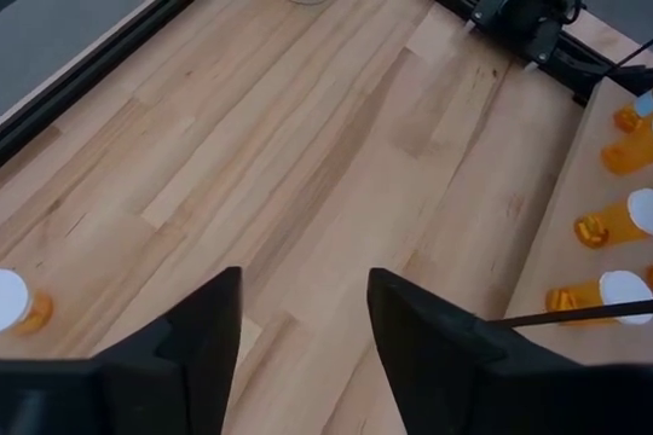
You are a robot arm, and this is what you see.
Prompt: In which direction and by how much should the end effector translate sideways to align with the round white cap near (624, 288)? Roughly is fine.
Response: Right by 288 millimetres

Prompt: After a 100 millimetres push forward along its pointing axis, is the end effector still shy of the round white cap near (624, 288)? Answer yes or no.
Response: Yes

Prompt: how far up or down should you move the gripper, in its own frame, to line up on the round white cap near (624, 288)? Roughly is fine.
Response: Down by 112 millimetres

